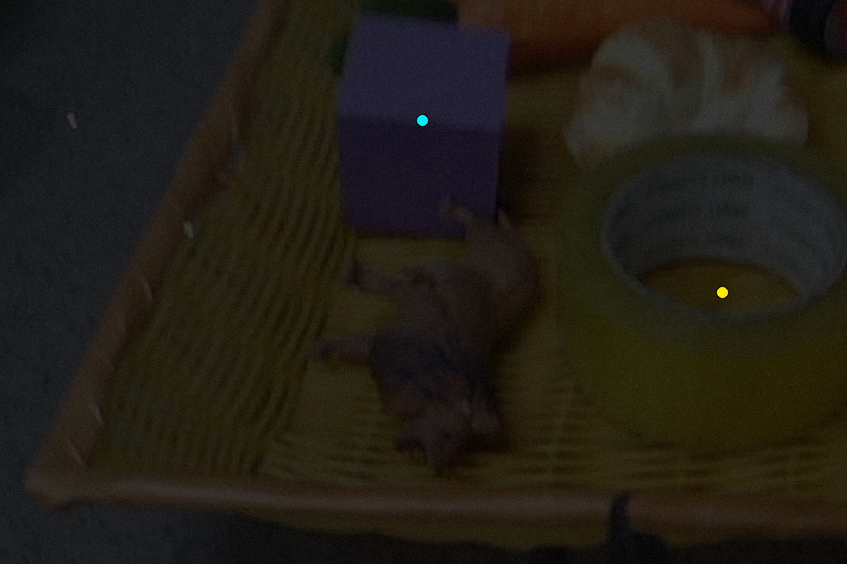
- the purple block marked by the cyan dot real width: 5.9 centimeters
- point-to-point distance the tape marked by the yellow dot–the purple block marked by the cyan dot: 12.7 centimeters
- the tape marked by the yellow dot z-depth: 42.9 centimeters
